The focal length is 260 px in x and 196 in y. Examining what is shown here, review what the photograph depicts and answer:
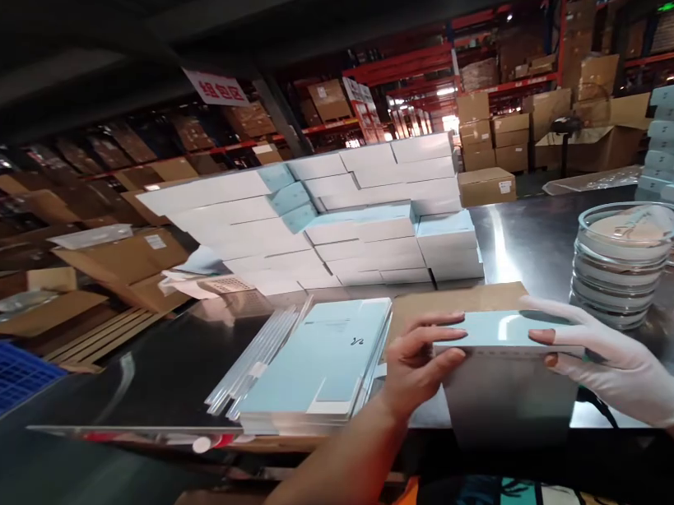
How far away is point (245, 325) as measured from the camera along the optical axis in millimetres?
1214

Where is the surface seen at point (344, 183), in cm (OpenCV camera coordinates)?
(2.7, -26.3, 77.8)

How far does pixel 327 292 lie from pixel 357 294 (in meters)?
0.095

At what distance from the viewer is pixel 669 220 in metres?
0.254

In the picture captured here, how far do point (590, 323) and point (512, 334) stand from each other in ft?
0.236

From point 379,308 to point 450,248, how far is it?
25.0 cm

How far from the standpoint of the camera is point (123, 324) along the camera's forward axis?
2.755 meters

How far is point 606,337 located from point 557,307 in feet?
0.168

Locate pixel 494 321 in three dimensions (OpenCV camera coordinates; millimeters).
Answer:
(163, 98, 241)

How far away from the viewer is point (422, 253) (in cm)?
62.8

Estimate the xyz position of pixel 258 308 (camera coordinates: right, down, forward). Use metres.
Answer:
(-0.275, 0.283, 1.146)

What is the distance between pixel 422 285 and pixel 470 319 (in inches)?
18.92

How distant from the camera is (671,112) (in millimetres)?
553

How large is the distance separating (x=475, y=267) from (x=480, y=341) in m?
0.440

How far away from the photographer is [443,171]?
61.4cm

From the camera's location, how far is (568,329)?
17.9 cm

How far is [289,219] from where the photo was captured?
717 millimetres

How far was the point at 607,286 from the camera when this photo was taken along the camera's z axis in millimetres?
323
